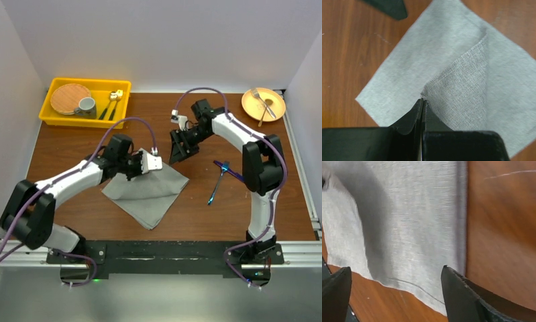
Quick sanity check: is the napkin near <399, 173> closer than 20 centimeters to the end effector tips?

yes

